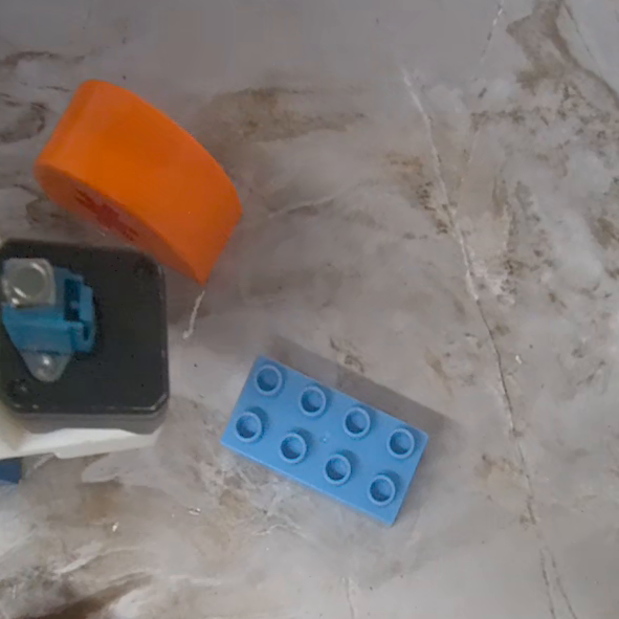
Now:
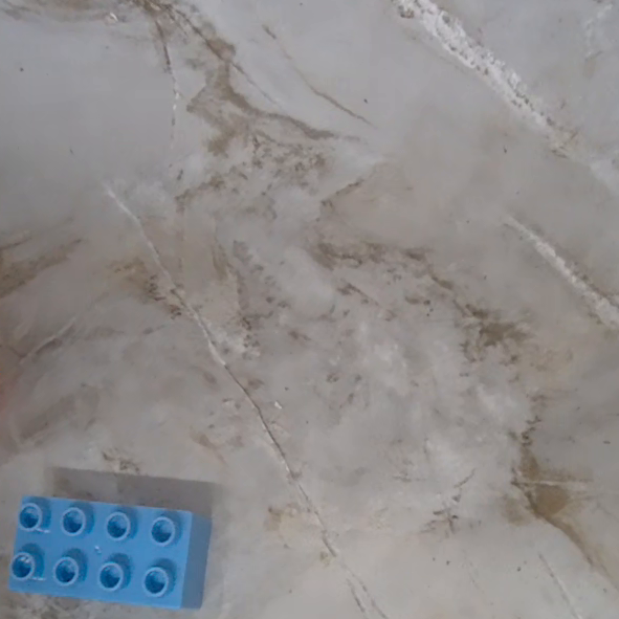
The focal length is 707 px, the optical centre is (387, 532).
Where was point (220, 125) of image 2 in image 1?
[535, 60]
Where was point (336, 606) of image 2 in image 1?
[523, 572]
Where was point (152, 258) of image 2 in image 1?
[432, 164]
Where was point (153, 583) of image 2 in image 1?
[377, 491]
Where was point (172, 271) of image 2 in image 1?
[449, 186]
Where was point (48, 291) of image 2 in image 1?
[316, 154]
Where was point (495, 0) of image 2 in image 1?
out of view
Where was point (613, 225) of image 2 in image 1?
out of view
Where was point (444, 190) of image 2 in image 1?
out of view
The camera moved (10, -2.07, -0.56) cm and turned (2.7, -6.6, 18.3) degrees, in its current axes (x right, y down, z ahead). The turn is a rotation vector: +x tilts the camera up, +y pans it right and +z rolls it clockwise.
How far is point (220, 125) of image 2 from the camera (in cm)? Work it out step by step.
In image 1: (535, 60)
Lens distortion: small, but non-square pixels can throw off triangulation
Depth by eye ≈ 27.9 cm
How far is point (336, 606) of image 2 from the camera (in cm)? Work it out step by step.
In image 1: (523, 572)
Lens distortion: small
Without the rotation = (523, 572) rotated by (-2.7, 6.6, -18.3) degrees = (620, 547)
Disparity in x = 620 − 336 = 284 px
Pixels from centre = 620 − 387 = 233 px
Depth = (focal length × move right − pixels from centre × move ahead) ÷ disparity = (707 × 10 − 233 × (-0.56)) ÷ 284 = (7070 − (-130.48)) ÷ 284 = 7200.48 ÷ 284 = 25.4 cm
